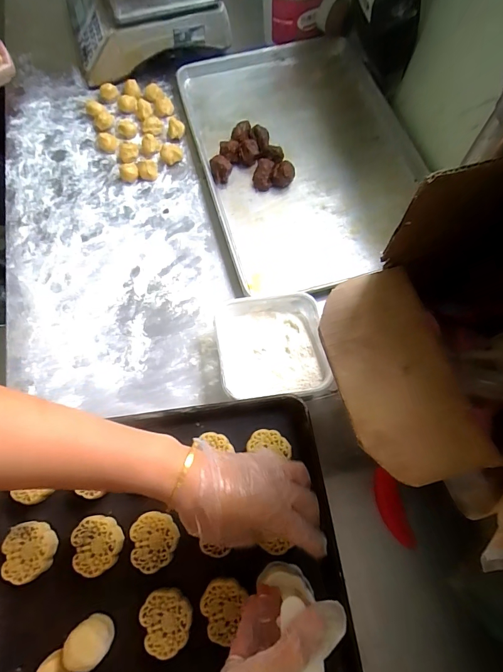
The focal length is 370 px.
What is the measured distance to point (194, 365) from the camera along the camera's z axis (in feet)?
1.913

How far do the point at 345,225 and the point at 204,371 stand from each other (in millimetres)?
374

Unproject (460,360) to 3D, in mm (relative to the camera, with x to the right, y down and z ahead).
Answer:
(188, 22, 333)

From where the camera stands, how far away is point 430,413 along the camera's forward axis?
23.4cm

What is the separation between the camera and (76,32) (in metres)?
0.855

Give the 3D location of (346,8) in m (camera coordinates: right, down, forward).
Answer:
(0.194, -0.668, 0.756)

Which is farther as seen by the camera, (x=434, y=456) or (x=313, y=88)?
(x=313, y=88)

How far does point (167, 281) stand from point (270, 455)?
37.3 cm

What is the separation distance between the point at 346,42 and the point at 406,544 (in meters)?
0.942

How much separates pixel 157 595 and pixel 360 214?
0.664 m

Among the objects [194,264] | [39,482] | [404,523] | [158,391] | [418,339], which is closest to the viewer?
[418,339]

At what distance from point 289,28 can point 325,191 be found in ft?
1.324

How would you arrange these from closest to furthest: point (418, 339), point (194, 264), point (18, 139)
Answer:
point (418, 339)
point (194, 264)
point (18, 139)

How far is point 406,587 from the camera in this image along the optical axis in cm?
46.7

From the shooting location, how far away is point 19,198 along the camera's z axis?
699 millimetres

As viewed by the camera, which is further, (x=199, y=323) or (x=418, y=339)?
(x=199, y=323)

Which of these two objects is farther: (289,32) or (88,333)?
(289,32)

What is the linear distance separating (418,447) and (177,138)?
0.746 metres

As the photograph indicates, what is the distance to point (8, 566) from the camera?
0.410 m

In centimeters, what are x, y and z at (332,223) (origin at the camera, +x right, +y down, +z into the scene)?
(15.0, -20.8, 68.3)

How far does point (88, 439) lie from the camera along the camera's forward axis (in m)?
0.323

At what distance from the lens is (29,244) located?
2.161 feet

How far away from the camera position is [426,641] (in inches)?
17.57
